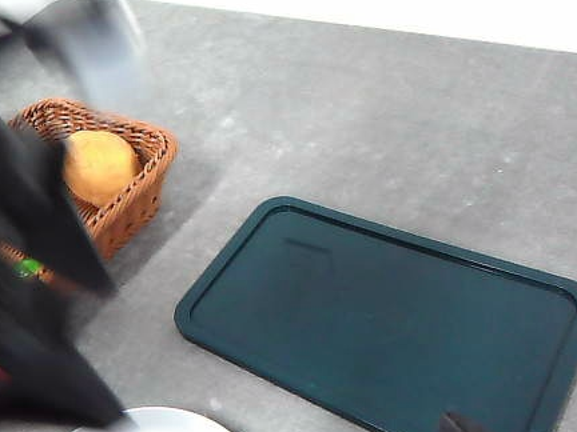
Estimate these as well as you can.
Is the dark tray near (392, 324) closer to the image's right edge than to its left edge?
(A) no (B) yes
Answer: B
Viewed in portrait after an anticlockwise quarter-turn, does the basket near (144, 191) lie toward the top or bottom?
(A) bottom (B) top
Answer: A
Would the part of the basket near (144, 191) be in the half of this photo touching the neighbouring image if the neighbour went on the left?
(A) yes (B) no
Answer: A
